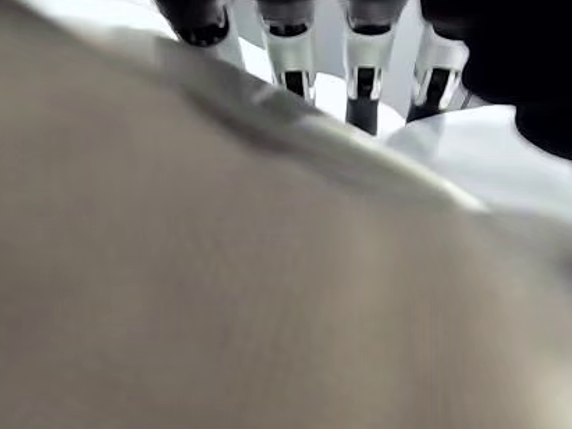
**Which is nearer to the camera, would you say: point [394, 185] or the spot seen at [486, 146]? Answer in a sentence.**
Comparing point [394, 185] with the spot seen at [486, 146], the nearer to the camera is point [394, 185].

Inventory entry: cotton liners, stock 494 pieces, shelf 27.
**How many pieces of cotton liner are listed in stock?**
494 pieces

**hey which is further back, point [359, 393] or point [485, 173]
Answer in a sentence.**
Comparing how far point [359, 393] and point [485, 173] are from the camera, the farther is point [485, 173].

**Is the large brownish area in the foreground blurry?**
Yes, it is blurry.

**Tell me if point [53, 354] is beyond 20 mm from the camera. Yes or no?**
yes

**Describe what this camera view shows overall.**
A large, blurry, brownish-beige surface fills most of the view. Several black and pale mechanical fingers reach down from the top edge, with white material visible behind them.

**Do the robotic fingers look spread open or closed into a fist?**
The fingers look extended and open, with gaps between them.

